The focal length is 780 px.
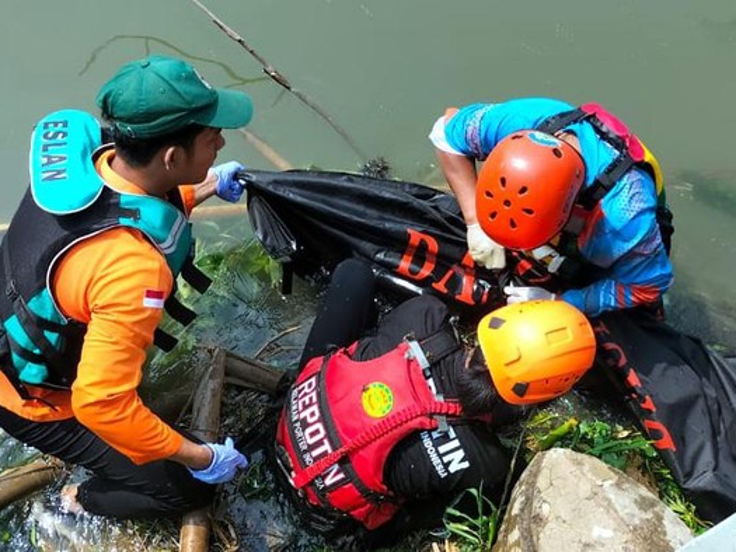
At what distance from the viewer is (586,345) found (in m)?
2.38

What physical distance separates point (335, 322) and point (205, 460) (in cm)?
79

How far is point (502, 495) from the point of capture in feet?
9.34

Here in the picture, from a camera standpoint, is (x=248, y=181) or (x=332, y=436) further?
(x=248, y=181)

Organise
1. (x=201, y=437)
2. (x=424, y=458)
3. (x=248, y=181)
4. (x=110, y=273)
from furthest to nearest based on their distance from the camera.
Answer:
(x=248, y=181), (x=201, y=437), (x=424, y=458), (x=110, y=273)

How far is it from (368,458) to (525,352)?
592 mm

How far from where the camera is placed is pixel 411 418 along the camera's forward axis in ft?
7.79

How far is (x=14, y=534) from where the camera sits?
2.93 meters

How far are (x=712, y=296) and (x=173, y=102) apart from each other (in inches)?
132

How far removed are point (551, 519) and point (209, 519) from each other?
3.98 feet

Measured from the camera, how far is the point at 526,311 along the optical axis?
239 centimetres

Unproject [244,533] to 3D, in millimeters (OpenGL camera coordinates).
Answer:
(-460, -959, -2912)

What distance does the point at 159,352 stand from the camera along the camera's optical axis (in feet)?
11.8

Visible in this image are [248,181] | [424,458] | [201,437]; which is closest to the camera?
[424,458]

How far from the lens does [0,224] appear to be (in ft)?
14.9

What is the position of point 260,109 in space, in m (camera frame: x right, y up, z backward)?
(-0.70, 1.08, -5.05)

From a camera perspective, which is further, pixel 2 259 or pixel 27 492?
pixel 27 492

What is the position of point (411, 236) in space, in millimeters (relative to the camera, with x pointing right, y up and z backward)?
(195, 179, -3483)

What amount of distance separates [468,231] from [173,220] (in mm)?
1478

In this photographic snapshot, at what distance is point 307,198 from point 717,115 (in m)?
2.88

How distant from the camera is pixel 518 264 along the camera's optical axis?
10.8 ft

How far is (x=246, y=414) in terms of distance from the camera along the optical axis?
324 centimetres

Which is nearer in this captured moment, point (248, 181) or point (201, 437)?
point (201, 437)
